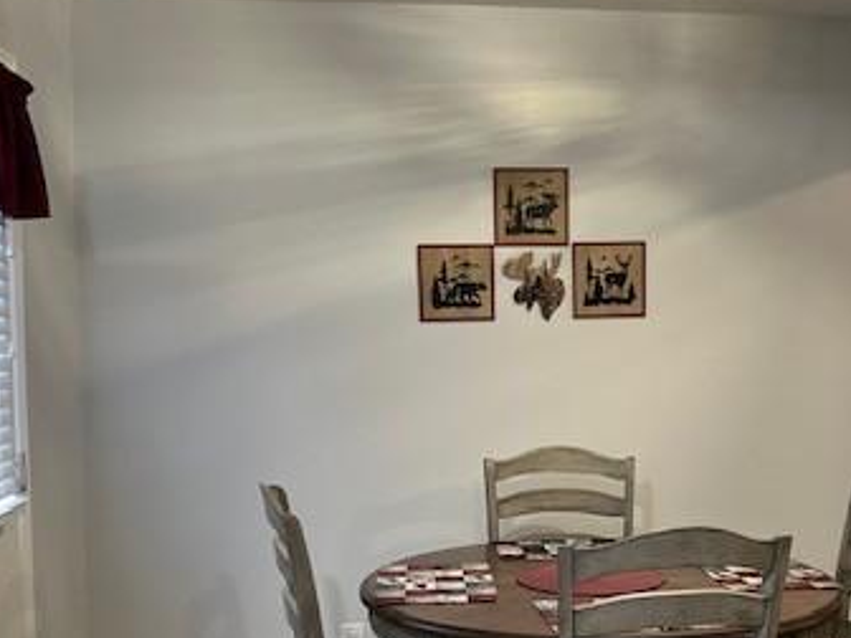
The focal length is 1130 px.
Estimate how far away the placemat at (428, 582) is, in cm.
287.7
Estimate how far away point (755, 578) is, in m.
2.924
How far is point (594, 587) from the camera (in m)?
2.887
